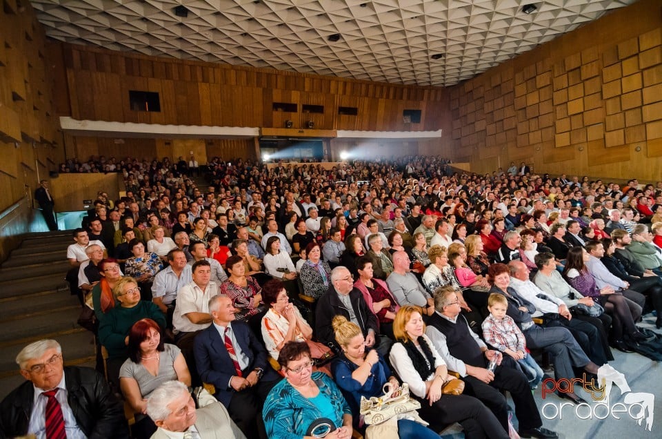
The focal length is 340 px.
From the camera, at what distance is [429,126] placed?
1706 cm

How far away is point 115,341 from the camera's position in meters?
2.15

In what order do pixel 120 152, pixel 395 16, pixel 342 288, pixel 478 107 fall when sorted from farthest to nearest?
pixel 478 107
pixel 120 152
pixel 395 16
pixel 342 288

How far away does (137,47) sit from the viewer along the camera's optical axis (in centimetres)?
1072

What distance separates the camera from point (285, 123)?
1438 cm

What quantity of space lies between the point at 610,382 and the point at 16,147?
27.9ft

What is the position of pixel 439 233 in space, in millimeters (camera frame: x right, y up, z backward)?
(1407, -183, -4465)

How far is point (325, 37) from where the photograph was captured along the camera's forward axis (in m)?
10.7

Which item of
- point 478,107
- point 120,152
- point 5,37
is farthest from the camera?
point 478,107

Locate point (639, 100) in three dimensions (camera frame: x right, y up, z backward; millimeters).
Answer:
(8442, 3254, -9430)

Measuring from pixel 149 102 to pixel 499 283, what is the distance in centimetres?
1310

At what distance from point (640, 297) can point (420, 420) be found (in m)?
3.11

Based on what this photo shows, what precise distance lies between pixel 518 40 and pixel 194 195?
450 inches

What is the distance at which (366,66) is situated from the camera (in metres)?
13.4

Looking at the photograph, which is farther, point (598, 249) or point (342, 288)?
point (598, 249)

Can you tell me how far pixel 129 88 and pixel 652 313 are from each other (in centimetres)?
1395

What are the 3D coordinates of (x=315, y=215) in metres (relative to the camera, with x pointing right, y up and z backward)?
(-0.26, 0.07, -5.67)

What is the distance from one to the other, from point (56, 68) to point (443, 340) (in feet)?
43.0

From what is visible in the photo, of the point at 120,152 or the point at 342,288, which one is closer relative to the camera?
the point at 342,288

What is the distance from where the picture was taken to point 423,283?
3.20m

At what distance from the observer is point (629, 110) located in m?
9.77

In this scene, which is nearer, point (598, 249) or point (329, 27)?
point (598, 249)

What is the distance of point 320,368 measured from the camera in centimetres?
215
